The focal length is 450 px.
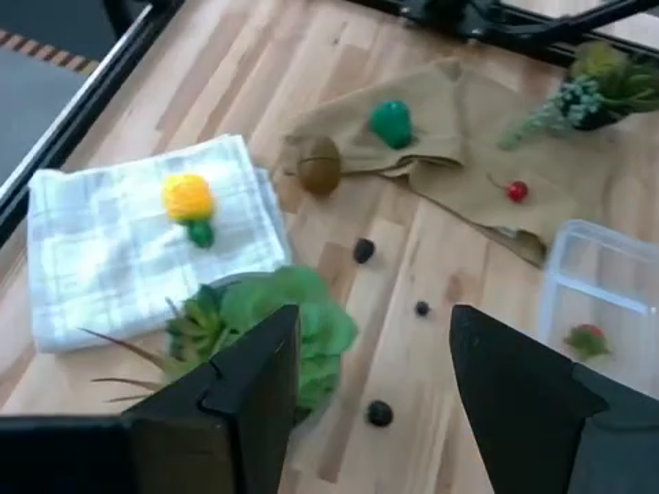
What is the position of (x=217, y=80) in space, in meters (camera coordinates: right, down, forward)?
(-0.148, -0.221, 0.595)

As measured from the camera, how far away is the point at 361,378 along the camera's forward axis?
0.444 meters

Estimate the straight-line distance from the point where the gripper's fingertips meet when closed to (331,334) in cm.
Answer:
20.5

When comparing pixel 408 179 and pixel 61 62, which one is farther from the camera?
pixel 61 62

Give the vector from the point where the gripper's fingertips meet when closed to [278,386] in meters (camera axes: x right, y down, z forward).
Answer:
(-0.023, 0.005, -0.028)

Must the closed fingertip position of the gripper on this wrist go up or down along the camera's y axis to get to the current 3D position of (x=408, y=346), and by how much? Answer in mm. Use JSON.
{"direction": "down", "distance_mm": 84}

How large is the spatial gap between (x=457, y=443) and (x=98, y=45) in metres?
1.906

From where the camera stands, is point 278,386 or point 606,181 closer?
point 278,386

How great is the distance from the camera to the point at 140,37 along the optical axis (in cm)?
60.3

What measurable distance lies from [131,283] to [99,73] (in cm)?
30.2

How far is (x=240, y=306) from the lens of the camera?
12.10 inches

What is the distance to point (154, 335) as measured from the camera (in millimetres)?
445

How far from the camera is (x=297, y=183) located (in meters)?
0.535

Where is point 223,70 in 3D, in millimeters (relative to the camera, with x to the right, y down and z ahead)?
(-143, -237, 603)

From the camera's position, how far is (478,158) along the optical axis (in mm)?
566

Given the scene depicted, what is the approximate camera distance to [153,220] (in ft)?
1.562

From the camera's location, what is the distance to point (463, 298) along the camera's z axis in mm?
487

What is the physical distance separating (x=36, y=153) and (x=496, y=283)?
542mm

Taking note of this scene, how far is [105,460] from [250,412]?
0.030 m

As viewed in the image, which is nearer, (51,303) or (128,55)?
(51,303)

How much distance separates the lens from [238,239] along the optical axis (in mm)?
475

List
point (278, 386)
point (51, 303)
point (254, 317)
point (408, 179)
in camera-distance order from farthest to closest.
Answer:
point (408, 179) > point (51, 303) > point (254, 317) > point (278, 386)

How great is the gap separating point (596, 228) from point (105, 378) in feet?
1.689

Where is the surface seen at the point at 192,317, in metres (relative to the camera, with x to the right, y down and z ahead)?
(-0.097, 0.050, 0.319)

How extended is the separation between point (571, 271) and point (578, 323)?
63 millimetres

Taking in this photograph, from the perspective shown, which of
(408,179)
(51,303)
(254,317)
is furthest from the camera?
(408,179)

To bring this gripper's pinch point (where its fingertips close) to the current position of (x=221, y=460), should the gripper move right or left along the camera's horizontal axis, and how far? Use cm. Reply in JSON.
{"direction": "left", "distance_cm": 2.7}
